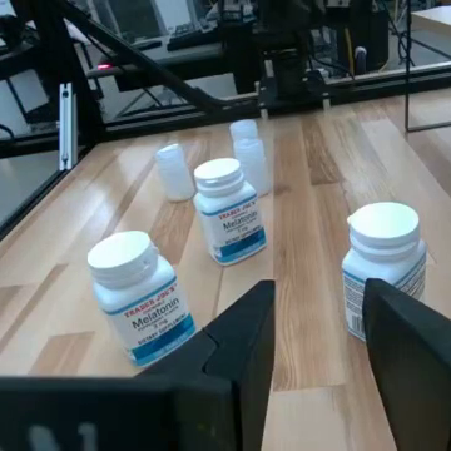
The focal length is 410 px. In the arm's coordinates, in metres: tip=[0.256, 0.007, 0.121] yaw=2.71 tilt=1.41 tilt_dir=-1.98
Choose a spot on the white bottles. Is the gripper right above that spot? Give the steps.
White bottles: at (381, 268)
Spot straight below the gripper: below the image
Offset right in the image ≈ 0.035 m
Offset up in the image ≈ 0.099 m
Image right, in the arm's axes = (cos(yaw), sin(yaw)) = (cos(2.71), sin(2.71)) = (-0.908, 0.418)
Image up, in the arm's axes = (-sin(yaw), cos(yaw)) = (-0.418, -0.908)
Move = offset right × image right + offset up × image up = 0.035 × (-0.908, 0.418) + 0.099 × (-0.418, -0.908) = (-0.073, -0.075) m
New position = tip + move = (0.256, 0.007) + (-0.073, -0.075) = (0.183, -0.068) m
Length of the move = √((-0.073)² + (-0.075)²) = 0.105 m
Lined up (within 0.02 m)? 0.105 ≥ 0.02, so no
